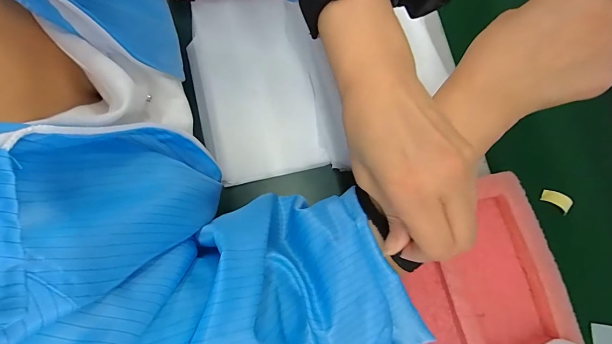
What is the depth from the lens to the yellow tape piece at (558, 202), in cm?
35.7
